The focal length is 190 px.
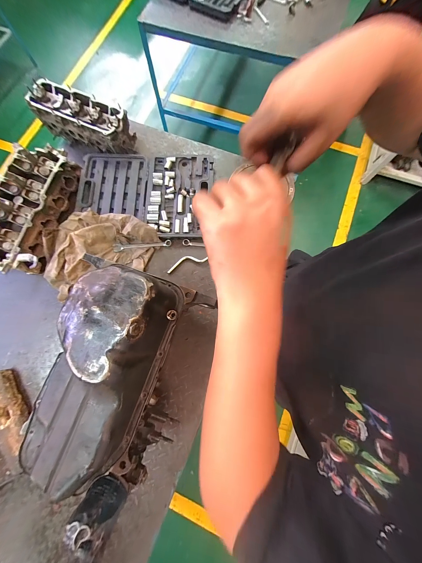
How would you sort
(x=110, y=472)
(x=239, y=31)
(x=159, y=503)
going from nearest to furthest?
(x=110, y=472) < (x=159, y=503) < (x=239, y=31)

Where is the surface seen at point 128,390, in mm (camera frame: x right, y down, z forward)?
(-156, 207, 369)

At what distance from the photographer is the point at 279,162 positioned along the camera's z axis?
0.681 feet

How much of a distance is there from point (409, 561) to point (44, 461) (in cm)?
51.9

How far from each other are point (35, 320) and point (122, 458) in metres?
0.63

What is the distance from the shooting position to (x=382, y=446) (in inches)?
6.48

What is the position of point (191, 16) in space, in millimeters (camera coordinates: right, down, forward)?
(-106, -1421, 1043)

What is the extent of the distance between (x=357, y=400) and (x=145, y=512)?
78.3 cm

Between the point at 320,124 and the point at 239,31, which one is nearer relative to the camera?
the point at 320,124

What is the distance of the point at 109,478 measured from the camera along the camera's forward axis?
399 millimetres

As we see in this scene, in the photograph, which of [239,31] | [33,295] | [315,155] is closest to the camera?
[315,155]

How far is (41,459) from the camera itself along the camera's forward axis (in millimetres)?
361

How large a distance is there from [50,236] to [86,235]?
119mm

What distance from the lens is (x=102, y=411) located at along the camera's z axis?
35.7cm

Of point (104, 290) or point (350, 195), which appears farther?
point (350, 195)

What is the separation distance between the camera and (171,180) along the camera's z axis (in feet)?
2.63

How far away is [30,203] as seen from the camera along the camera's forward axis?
75.0 cm

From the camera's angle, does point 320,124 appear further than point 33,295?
No

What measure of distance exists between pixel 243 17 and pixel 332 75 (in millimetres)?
1510

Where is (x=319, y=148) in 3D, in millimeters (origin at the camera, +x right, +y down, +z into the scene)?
(111, -136, 198)

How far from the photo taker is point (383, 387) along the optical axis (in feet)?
0.57

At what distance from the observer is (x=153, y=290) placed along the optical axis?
0.36 metres

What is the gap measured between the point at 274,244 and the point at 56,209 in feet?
3.18
